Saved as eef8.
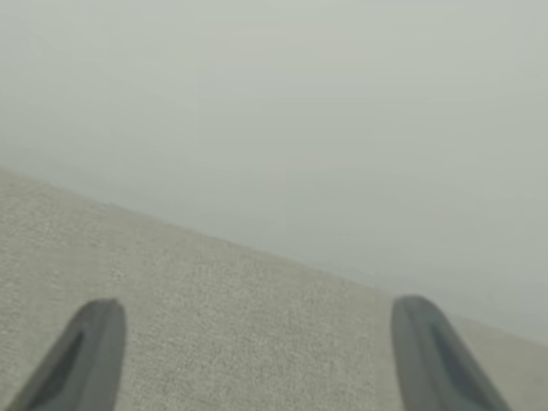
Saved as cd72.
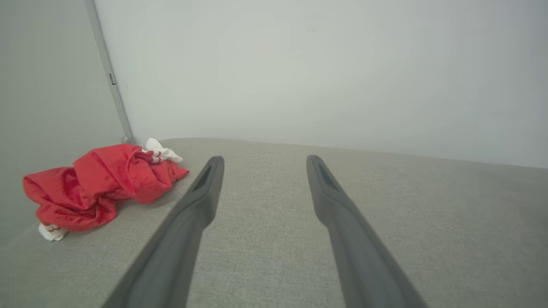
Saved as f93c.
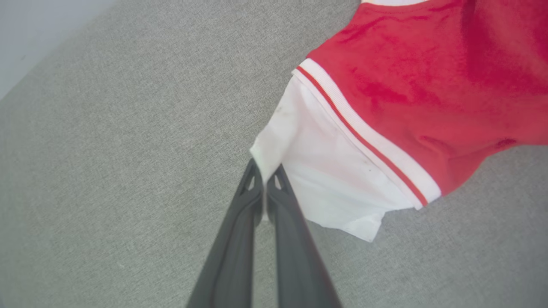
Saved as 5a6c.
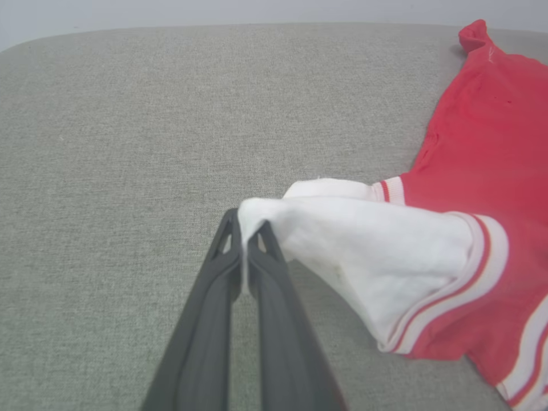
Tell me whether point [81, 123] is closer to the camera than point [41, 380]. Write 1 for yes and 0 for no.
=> 0
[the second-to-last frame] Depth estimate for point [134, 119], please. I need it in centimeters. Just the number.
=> 19.6
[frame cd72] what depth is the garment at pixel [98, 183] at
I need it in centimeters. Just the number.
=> 26.2
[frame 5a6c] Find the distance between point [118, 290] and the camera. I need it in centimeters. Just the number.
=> 14.7
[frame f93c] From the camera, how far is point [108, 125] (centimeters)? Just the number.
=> 19.9
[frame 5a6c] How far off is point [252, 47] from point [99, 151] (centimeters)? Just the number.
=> 20.7
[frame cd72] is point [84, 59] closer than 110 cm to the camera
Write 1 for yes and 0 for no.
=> 1
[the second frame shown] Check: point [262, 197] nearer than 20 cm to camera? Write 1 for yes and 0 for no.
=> 0
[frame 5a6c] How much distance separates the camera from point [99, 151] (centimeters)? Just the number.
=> 19.9
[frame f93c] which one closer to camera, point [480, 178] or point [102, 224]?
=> point [480, 178]
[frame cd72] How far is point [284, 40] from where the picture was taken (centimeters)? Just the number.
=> 57.7
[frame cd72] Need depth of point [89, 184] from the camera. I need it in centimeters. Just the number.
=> 26.0
